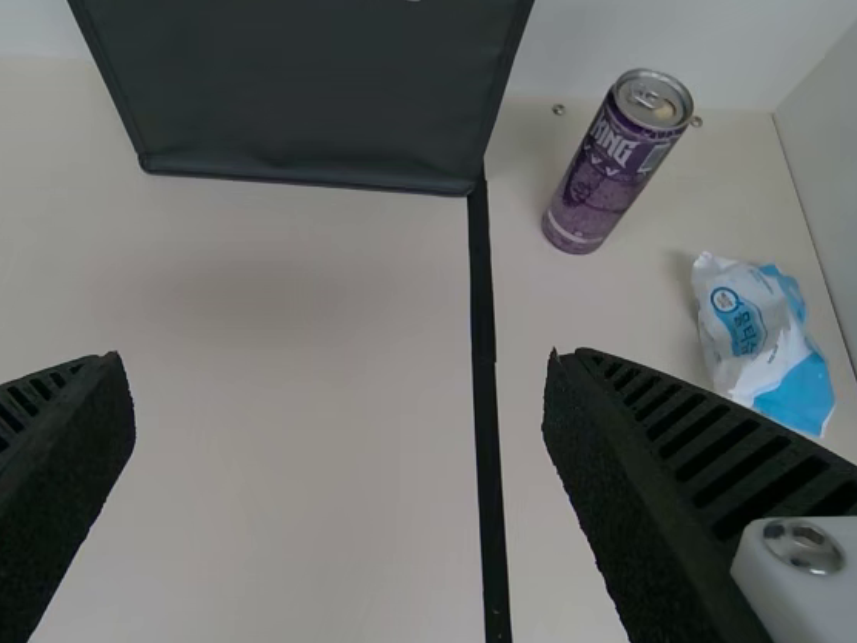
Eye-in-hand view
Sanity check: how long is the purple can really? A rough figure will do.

15 cm

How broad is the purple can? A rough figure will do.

5 cm

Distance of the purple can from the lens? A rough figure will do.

40 cm

